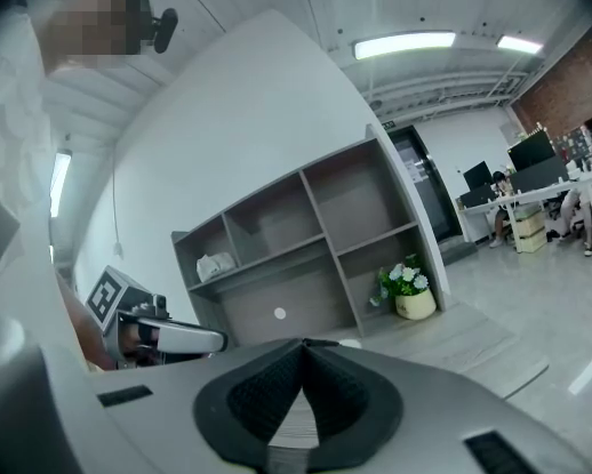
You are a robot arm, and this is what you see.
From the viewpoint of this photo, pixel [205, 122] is 33.1 inches away.
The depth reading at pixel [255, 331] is 28.3 inches.
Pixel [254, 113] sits 29.1 inches from the camera.
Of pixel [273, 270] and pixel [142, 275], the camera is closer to pixel [273, 270].
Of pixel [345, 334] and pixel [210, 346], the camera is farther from pixel [345, 334].
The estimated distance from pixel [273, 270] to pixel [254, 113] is 29.4 inches.
